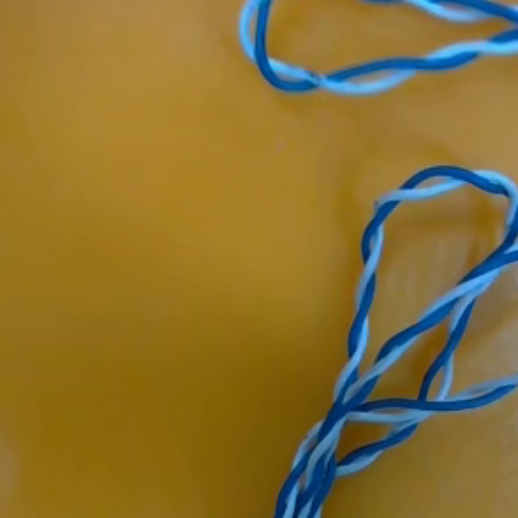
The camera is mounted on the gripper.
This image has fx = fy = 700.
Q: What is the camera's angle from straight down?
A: 13°
